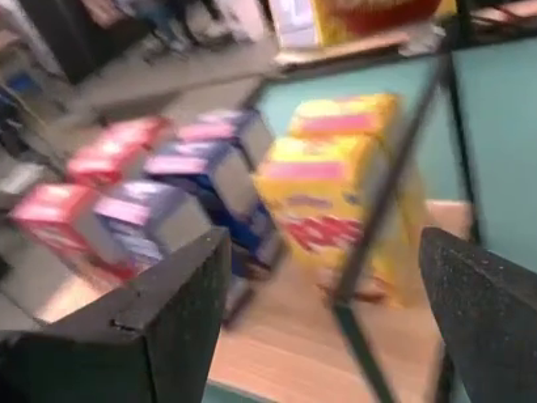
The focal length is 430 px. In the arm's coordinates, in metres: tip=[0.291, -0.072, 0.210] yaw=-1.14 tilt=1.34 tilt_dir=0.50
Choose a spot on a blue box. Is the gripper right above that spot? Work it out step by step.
Blue box: at (201, 166)
Going straight down, the gripper lands: below the image
Offset right in the image ≈ -0.099 m
Offset up in the image ≈ 0.180 m
Image right, in the arm's axes = (cos(yaw), sin(yaw)) = (cos(-1.14), sin(-1.14)) = (0.418, -0.909)
Image up, in the arm's axes = (-sin(yaw), cos(yaw)) = (0.909, 0.418)
Move = offset right × image right + offset up × image up = -0.099 × (0.418, -0.909) + 0.180 × (0.909, 0.418) = (0.122, 0.165) m
Goal = tip + move = (0.291, -0.072) + (0.122, 0.165) = (0.413, 0.093) m
Length of the move = √(0.122² + 0.165²) = 0.205 m
Lined up (within 0.02 m)? 0.205 ≥ 0.02, so no
